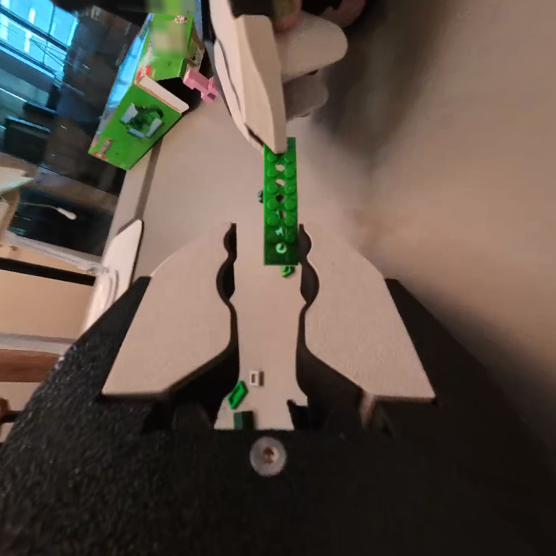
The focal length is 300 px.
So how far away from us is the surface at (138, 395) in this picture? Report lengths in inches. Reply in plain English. The z-distance from the camera to the surface at (138, 395) is 2.5 inches.
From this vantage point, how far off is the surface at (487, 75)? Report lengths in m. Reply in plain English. From the viewpoint of this photo, the surface at (487, 75) is 0.123 metres away.
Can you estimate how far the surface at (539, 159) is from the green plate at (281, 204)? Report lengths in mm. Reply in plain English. The distance from the green plate at (281, 204) to the surface at (539, 159) is 96 millimetres.
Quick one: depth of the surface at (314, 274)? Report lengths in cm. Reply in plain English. Seen from the camera, the surface at (314, 274) lies at a depth of 9.7 centimetres.
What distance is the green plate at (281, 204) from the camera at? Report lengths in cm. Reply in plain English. Along the camera's viewing axis, the green plate at (281, 204) is 13.7 centimetres out.
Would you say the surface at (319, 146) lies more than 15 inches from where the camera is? no
